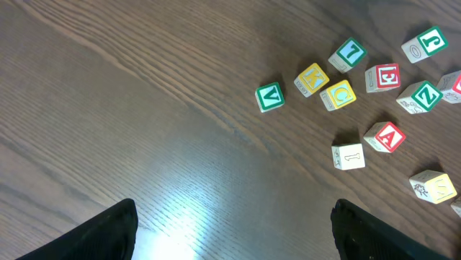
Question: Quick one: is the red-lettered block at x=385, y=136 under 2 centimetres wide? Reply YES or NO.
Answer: NO.

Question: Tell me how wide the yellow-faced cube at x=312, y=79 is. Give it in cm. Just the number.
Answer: 3.7

